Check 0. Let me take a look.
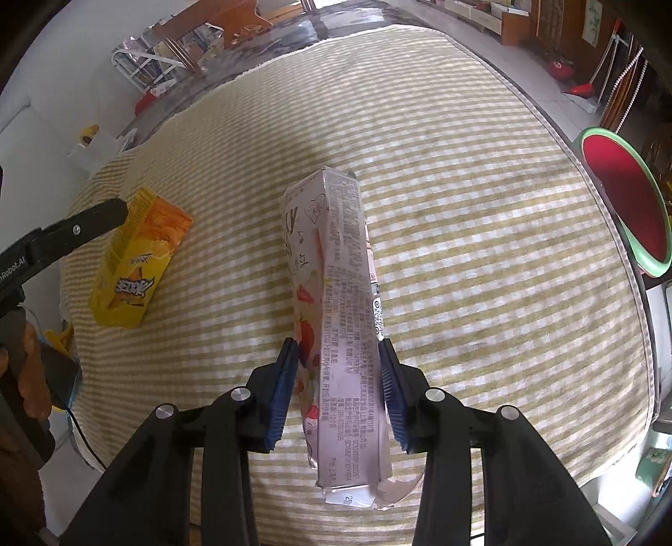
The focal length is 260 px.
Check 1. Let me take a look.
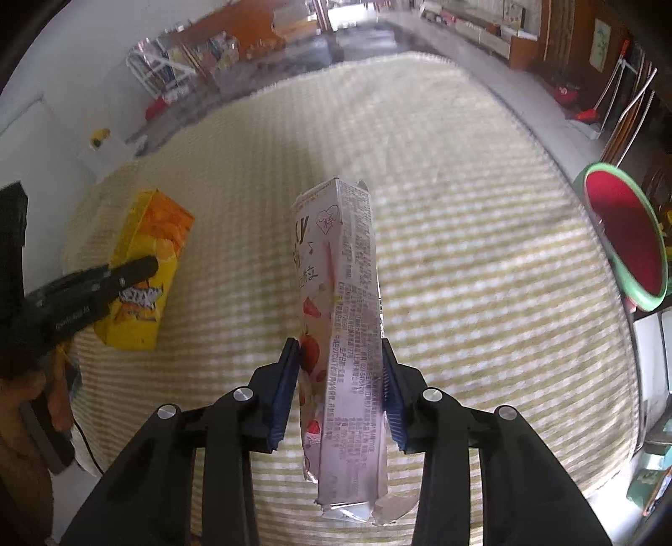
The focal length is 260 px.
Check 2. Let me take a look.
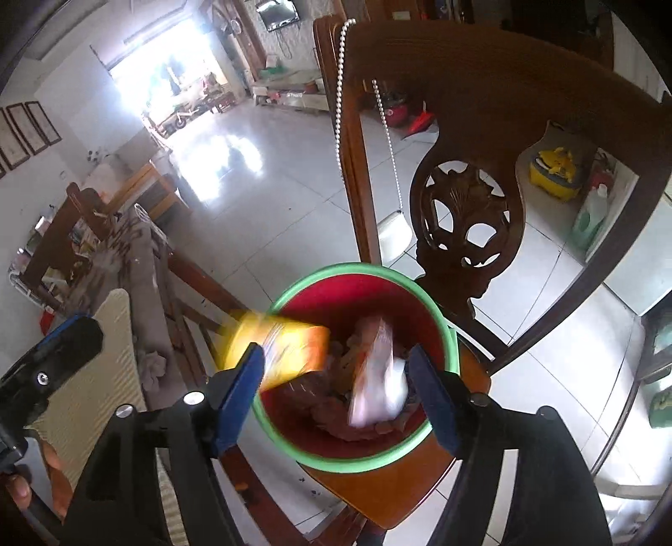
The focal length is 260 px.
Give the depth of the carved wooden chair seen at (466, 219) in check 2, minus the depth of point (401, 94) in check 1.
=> 5.8 cm
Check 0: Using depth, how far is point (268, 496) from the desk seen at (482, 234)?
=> 22.7 cm
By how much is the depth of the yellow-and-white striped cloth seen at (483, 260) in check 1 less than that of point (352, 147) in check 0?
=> 2.8 cm
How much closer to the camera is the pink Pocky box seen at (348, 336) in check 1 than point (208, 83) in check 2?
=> 318.4 cm
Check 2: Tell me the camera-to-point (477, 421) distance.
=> 6.4 cm
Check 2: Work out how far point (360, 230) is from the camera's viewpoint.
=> 45.2 cm
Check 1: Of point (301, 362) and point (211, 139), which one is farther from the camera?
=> Point (211, 139)
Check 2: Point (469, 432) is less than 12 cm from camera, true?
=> Yes
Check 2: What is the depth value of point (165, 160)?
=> 199.2 cm
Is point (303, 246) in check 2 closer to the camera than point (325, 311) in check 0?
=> No
